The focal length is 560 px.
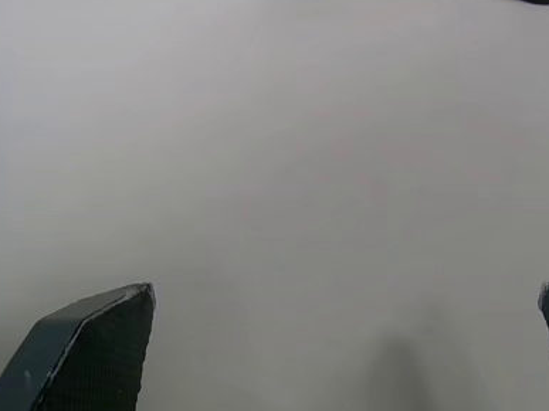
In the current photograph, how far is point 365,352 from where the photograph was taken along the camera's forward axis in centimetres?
12.4

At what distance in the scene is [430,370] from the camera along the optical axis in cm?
11.9

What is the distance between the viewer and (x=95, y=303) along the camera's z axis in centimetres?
8.6

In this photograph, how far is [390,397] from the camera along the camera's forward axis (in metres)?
0.12

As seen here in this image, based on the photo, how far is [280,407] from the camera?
0.12 metres

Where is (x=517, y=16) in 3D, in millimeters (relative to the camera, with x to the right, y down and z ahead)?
(85, -67, 199)

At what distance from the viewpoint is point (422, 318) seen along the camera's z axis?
0.13m

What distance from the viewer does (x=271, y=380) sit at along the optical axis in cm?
12.0

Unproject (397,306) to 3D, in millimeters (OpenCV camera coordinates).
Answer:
(29, 24, 130)

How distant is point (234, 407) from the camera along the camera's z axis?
115 millimetres

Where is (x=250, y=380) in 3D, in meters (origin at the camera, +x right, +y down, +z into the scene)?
(-0.005, 0.038, 0.120)

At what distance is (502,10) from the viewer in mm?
202
